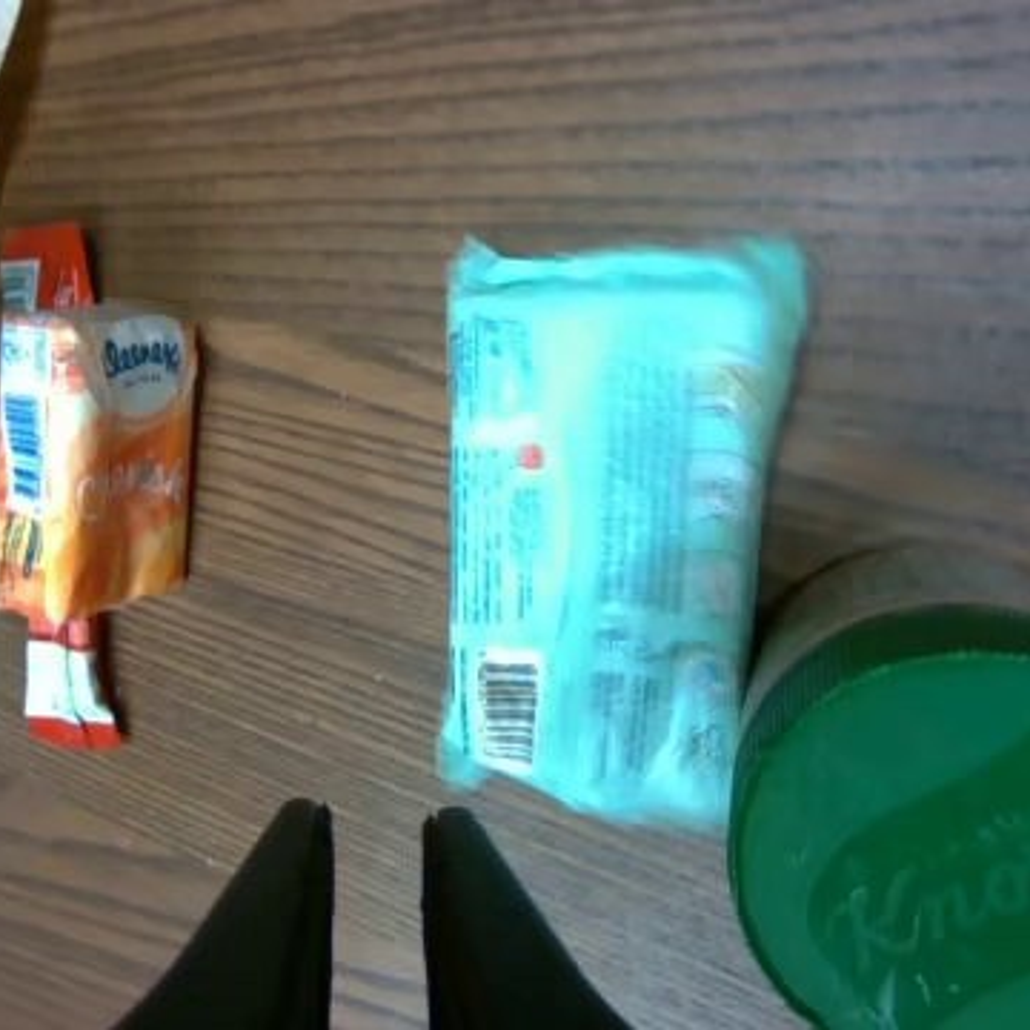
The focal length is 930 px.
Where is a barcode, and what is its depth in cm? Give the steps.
Location: (513, 668)
Endpoints: (504, 767), (512, 653)
Apparent span = √((512 − 504)² + (767 − 653)²) = 114 px
Physical span ≈ 2.6 cm
Depth = focal length × physical span ÷ apparent span = 930 × 2.6 ÷ 114 = 21.2 cm
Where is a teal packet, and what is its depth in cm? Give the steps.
Location: (619, 344)
Endpoints: (615, 817), (629, 250)
Apparent span = √((629 − 615)² + (817 − 250)²) = 567 px
Physical span ≈ 12.1 cm
Depth = focal length × physical span ÷ apparent span = 930 × 12.1 ÷ 567 = 19.8 cm
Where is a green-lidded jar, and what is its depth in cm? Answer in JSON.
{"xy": [1019, 859], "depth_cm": 11.0}
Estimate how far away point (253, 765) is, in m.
0.270
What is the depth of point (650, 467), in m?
0.184
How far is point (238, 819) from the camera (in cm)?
27.5
